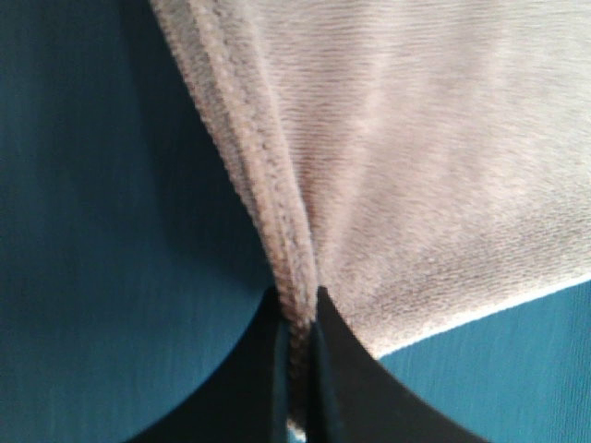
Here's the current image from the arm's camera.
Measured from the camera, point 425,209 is 136 mm away.
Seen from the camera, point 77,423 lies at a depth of 120 mm.
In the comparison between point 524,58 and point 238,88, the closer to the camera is point 238,88.
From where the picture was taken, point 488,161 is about 140 mm away.
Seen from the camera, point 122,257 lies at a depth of 112 mm.
